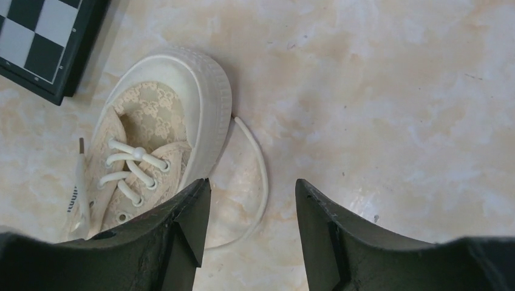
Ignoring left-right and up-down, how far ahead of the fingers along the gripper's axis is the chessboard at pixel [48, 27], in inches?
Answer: roughly 6.2in
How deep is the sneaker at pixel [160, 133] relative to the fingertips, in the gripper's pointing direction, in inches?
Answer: roughly 2.4in
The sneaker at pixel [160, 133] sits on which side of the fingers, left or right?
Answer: left
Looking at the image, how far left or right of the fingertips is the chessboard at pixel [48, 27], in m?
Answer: 0.186m left
